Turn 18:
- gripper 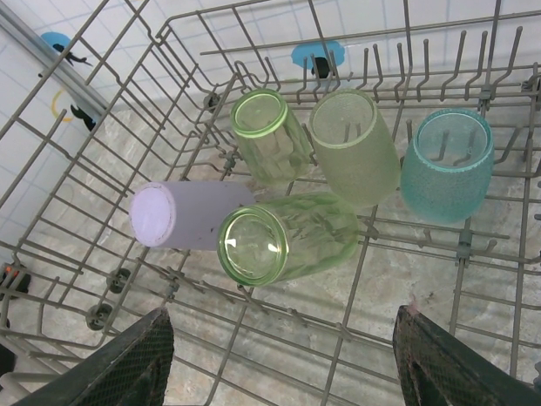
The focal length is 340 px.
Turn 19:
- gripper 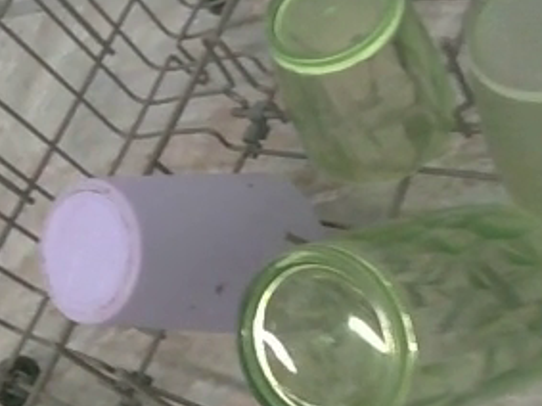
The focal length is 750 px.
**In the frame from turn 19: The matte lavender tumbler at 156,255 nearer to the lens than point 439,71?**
Yes.

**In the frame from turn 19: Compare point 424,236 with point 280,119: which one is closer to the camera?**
point 424,236

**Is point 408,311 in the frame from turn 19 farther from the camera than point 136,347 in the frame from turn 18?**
Yes.

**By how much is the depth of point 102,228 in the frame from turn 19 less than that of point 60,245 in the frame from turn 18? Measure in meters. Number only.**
0.308

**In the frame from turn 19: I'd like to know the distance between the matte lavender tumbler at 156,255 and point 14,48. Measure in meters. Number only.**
0.530

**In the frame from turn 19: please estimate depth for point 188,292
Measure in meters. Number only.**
0.308

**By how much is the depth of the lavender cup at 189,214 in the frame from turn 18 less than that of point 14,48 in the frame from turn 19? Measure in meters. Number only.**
0.431

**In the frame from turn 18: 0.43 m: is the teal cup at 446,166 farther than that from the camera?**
No.

